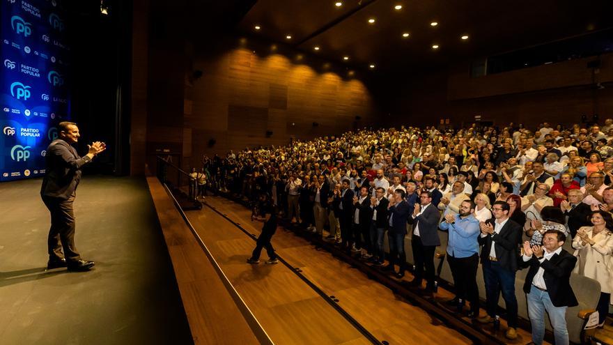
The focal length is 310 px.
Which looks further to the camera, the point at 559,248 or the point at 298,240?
the point at 298,240

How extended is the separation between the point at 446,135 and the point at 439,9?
14.3ft

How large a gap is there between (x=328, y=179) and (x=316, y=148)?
6.24 meters

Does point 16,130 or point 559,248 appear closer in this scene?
point 559,248

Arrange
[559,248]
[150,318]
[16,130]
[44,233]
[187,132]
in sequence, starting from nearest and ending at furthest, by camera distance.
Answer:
[150,318] < [559,248] < [44,233] < [16,130] < [187,132]

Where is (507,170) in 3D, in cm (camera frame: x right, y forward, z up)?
(366, 569, 4)

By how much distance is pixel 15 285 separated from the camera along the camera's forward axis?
227 cm

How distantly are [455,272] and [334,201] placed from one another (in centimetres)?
299

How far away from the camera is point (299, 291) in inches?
185

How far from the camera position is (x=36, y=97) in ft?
23.7

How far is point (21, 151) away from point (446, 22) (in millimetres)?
13489

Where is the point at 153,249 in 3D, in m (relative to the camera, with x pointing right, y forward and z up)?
(-1.56, 3.20, -0.78)

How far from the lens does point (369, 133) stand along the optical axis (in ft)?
50.4

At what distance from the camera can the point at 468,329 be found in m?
3.69

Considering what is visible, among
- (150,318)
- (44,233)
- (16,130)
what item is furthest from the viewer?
(16,130)

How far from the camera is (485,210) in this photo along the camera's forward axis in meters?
3.81

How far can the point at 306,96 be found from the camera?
17.8m

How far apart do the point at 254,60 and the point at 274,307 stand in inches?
556

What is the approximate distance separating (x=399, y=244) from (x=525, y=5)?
9546 mm

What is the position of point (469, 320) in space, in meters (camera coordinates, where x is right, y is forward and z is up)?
(2.02, 3.87, -1.83)

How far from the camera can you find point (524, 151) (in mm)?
6477

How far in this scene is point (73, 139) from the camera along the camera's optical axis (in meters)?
2.71

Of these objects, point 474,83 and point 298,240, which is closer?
point 298,240
